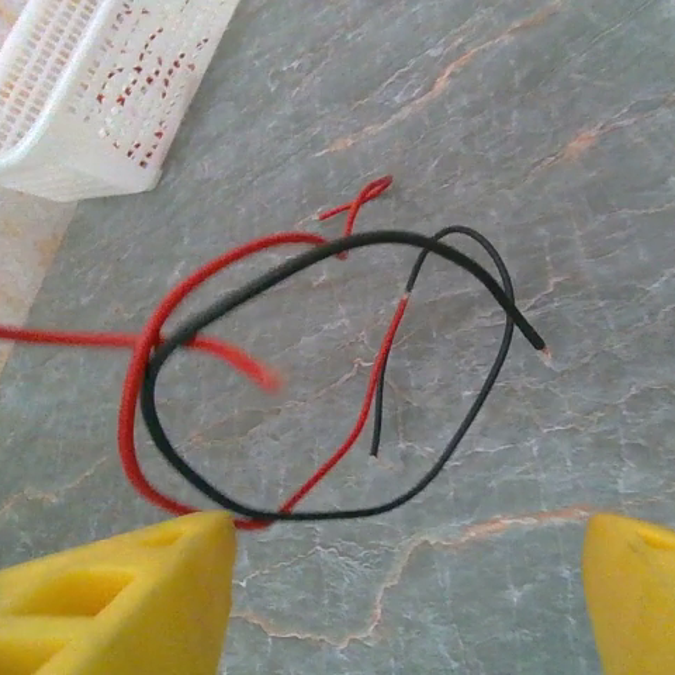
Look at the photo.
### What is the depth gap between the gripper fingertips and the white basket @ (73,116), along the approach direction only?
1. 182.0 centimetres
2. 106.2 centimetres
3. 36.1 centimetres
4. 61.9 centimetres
3.

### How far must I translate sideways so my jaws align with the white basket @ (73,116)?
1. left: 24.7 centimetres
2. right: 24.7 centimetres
1.

